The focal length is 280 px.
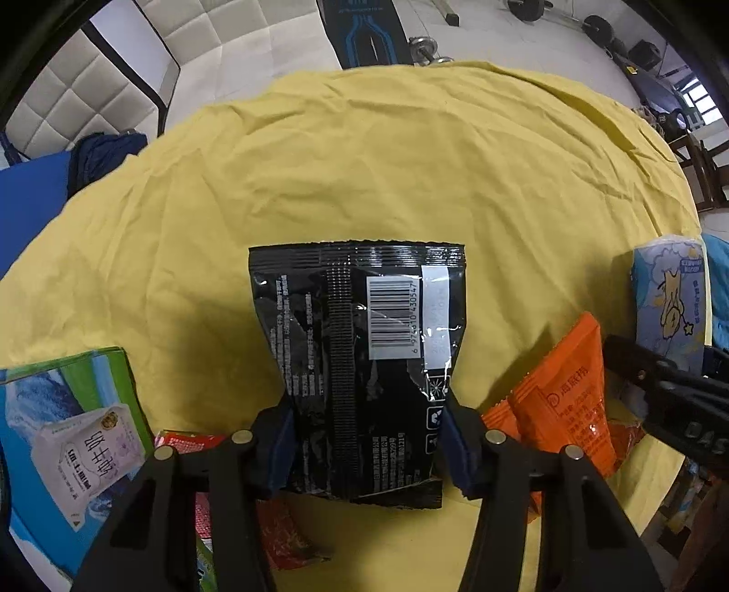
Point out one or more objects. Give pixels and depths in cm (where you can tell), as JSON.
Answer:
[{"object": "yellow cloth", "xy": [410, 160], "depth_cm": 13.2}, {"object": "orange packet", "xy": [566, 400], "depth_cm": 10.0}, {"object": "red wrapper", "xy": [283, 533]}, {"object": "black snack bag", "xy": [360, 363], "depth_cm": 9.2}]

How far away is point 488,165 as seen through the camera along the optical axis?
131mm

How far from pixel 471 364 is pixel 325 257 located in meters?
0.093

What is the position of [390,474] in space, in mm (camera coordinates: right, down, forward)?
(9, 64, 93)

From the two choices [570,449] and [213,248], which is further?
[213,248]

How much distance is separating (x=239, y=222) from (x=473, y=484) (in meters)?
0.154

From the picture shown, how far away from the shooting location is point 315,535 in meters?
0.131

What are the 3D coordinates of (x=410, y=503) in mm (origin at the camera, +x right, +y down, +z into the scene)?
(18, 81, 95)

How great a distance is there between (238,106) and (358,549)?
296 mm

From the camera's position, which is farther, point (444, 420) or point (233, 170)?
point (233, 170)

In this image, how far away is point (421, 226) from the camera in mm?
134

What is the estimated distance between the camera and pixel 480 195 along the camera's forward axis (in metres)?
0.132

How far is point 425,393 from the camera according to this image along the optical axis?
93mm

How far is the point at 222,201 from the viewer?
0.133 m

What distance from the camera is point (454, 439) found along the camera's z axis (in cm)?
7.9

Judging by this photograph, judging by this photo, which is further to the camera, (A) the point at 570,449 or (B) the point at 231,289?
(B) the point at 231,289

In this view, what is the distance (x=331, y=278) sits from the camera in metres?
0.091
